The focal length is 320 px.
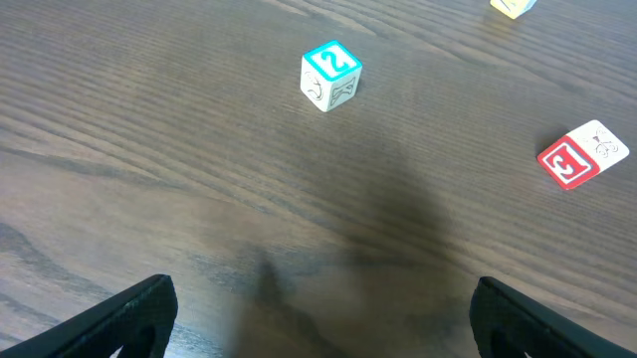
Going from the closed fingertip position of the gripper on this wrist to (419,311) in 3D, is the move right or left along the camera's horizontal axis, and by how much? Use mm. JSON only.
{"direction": "right", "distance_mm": 54}

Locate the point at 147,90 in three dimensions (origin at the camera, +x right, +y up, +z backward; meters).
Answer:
(-0.119, 0.061, -0.221)

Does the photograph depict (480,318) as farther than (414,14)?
No

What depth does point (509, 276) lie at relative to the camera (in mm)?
186

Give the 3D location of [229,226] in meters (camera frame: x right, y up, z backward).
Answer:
(-0.052, -0.027, -0.184)

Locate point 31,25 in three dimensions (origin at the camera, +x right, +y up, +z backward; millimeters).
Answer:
(-215, 115, -238)

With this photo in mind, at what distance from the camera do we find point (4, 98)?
207 mm

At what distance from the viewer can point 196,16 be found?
0.26m

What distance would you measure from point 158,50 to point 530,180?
0.928 ft

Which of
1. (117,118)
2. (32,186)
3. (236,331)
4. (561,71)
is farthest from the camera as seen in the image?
(561,71)

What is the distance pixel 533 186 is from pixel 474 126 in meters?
0.06

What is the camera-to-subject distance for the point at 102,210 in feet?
0.59

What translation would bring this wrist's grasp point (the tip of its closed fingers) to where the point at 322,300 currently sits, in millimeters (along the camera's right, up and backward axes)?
(2, -30, -75)

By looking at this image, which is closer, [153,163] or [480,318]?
[480,318]

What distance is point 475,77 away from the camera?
0.26m

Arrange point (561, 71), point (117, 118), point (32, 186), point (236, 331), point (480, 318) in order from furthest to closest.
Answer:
point (561, 71)
point (117, 118)
point (32, 186)
point (236, 331)
point (480, 318)

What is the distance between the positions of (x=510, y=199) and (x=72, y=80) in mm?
306

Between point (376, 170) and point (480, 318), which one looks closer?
point (480, 318)

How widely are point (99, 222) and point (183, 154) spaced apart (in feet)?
0.19

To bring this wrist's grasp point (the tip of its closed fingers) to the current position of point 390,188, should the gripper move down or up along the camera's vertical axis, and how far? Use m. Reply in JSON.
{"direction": "up", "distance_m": 0.028}

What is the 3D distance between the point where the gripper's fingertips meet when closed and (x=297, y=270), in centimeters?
8.3

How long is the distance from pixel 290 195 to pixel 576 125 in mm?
229

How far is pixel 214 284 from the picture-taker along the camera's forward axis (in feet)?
0.55

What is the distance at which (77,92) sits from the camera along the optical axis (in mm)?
215

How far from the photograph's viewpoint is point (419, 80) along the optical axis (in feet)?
0.83

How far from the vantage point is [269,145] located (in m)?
0.21

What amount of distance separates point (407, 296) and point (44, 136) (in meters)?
0.24
